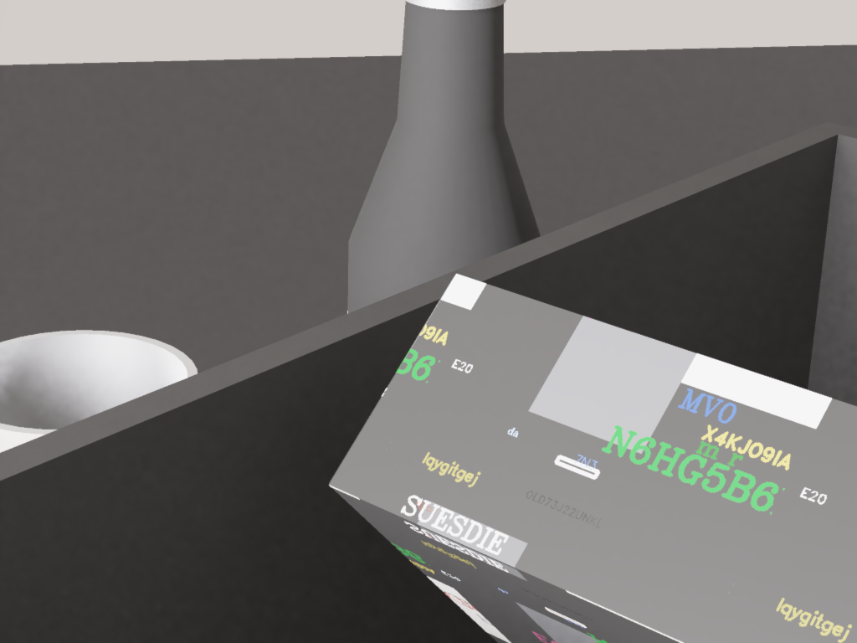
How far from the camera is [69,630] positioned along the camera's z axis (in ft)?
1.196

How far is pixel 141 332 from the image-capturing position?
10.363 feet

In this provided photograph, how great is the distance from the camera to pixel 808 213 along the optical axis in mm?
566

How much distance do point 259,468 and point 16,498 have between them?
67 mm

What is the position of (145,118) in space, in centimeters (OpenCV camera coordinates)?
(-68.1, -48.8, 436.1)

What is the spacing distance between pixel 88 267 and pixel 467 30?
2.995 m

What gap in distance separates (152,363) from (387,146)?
96 millimetres

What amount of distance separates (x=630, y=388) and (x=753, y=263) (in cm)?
21.4

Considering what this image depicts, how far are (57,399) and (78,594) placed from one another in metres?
0.200

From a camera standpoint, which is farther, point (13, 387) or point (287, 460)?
point (13, 387)

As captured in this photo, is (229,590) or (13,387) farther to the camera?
(13,387)

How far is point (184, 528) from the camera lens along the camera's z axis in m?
0.383

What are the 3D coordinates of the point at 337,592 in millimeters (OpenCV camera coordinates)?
(-22, 64, 430)

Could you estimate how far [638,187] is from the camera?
3.984m

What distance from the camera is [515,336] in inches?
14.21

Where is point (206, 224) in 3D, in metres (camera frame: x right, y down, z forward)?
(-0.450, -0.196, 3.679)

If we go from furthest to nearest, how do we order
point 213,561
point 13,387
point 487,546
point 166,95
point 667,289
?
point 166,95
point 13,387
point 667,289
point 213,561
point 487,546

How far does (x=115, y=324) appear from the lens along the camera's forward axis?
10.465 feet

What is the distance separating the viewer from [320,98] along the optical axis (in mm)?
4568

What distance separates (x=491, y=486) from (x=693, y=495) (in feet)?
0.133

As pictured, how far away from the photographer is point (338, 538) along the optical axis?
1.394ft

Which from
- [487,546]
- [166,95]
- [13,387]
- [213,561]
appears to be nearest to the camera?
[487,546]

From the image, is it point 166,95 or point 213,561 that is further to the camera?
point 166,95
